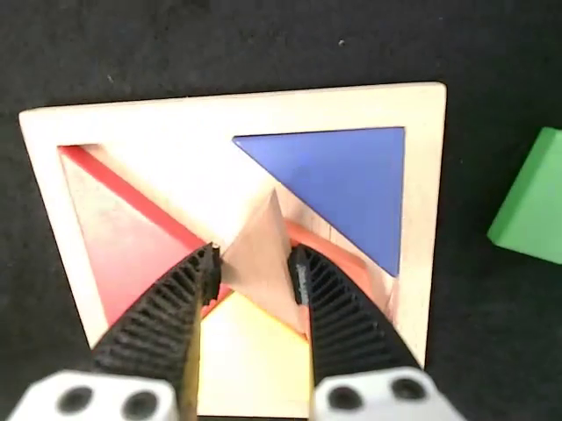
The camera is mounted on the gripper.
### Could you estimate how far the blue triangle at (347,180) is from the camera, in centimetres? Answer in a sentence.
The estimated depth of the blue triangle at (347,180) from the camera is 12.1 centimeters.

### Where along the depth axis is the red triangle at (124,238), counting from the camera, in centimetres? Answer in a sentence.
In this image, the depth of the red triangle at (124,238) is roughly 13.4 centimeters.

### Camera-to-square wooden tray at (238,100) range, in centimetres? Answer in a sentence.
From the viewpoint of this photo, the square wooden tray at (238,100) is 11.4 centimeters away.

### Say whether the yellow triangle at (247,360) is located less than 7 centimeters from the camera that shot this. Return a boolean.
False

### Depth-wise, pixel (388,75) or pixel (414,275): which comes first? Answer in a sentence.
Looking at pixel (388,75) and pixel (414,275), the camera sits closer to pixel (388,75).

